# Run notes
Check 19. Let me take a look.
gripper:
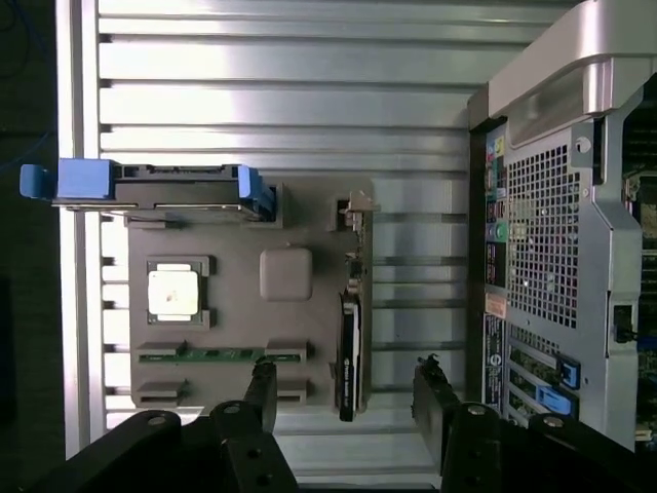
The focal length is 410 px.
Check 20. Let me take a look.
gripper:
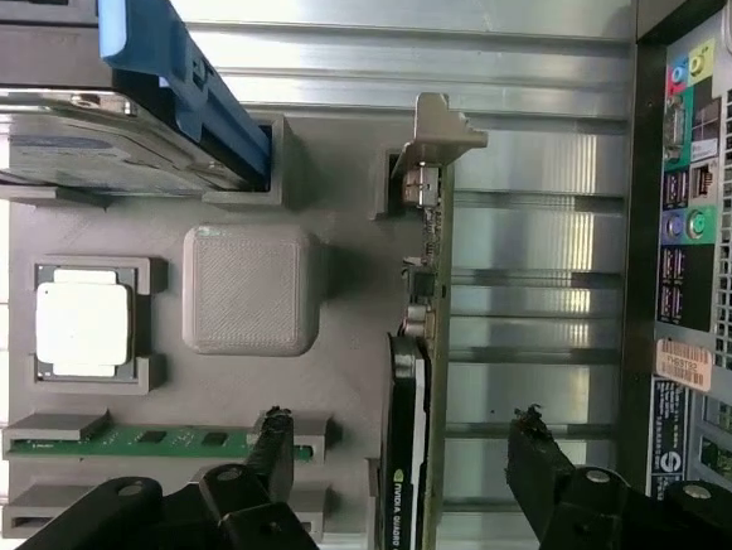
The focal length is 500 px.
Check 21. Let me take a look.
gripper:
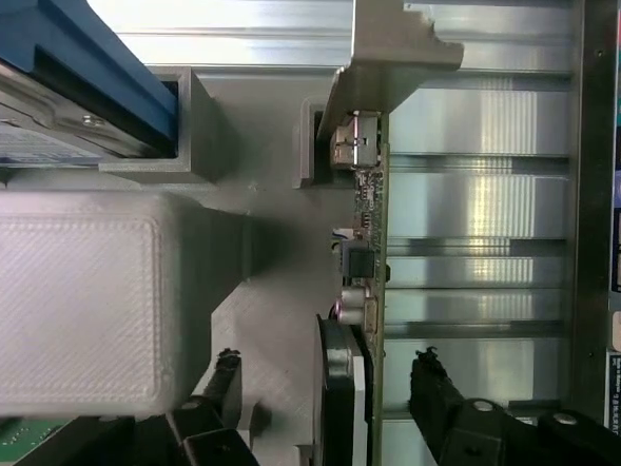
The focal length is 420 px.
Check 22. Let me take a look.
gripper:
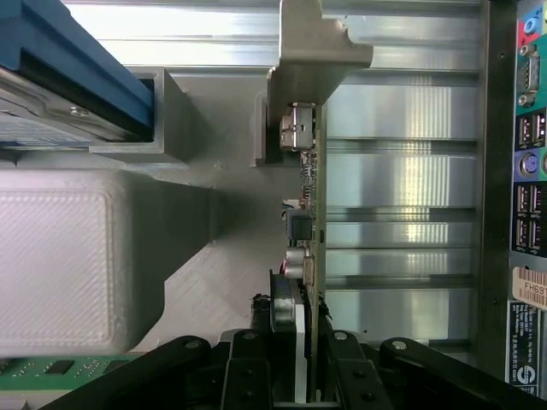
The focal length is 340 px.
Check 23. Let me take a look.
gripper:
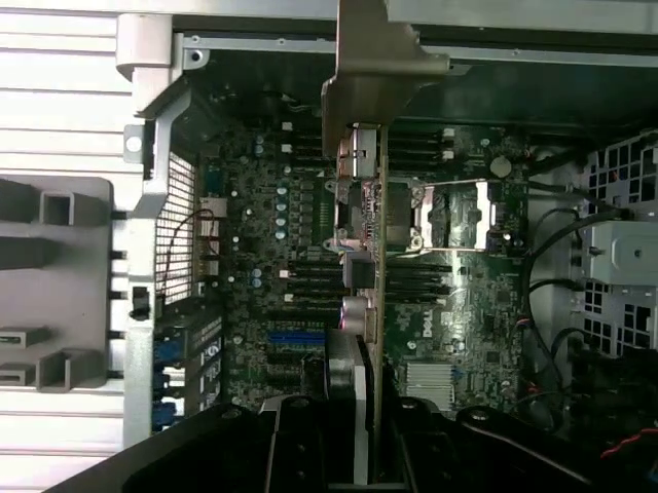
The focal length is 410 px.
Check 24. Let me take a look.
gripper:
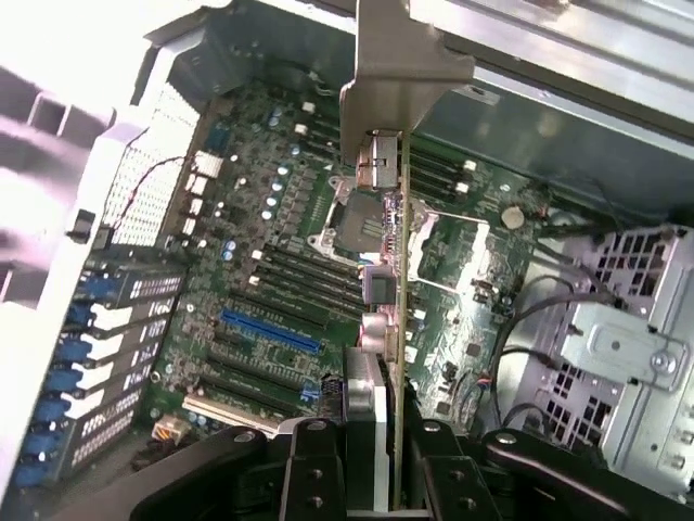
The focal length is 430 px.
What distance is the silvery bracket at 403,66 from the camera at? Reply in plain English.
I'd estimate 0.087 metres.

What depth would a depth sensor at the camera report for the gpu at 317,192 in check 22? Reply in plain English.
That's 0.114 metres.

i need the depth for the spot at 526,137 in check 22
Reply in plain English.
About 0.171 metres from the camera.

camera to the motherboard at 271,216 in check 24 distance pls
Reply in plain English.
The depth is 0.376 metres.

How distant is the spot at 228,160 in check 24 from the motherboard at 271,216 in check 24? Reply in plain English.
They're about 0.064 metres apart.

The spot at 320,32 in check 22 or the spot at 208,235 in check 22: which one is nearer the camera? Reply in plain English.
That would be the spot at 320,32 in check 22.

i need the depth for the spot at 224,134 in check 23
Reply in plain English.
It's roughly 0.382 metres from the lens.

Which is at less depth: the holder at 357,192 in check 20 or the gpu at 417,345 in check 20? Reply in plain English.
Looks like the gpu.

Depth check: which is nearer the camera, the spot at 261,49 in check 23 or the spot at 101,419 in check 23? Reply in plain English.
That's the spot at 261,49 in check 23.

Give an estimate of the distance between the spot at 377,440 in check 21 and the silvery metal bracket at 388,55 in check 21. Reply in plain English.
~0.103 metres

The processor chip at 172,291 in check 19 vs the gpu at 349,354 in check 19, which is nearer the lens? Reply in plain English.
Pretty sure it's the gpu.

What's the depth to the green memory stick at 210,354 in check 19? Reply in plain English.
About 0.349 metres.

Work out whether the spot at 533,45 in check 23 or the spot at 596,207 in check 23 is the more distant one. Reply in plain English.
I'd go with the spot at 596,207 in check 23.

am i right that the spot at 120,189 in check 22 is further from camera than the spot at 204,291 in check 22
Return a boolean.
false

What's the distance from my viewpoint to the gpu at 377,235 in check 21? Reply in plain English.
About 0.114 metres from the camera.

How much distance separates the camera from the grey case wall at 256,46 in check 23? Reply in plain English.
Estimated at 0.234 metres.

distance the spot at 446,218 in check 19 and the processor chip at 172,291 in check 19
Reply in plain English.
Best guess: 0.252 metres.

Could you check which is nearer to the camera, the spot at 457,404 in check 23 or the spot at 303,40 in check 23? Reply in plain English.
The spot at 303,40 in check 23, I think.

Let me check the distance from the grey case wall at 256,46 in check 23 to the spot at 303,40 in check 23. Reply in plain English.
About 0.028 metres.

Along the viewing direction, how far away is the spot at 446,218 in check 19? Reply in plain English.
I'd say 0.374 metres.

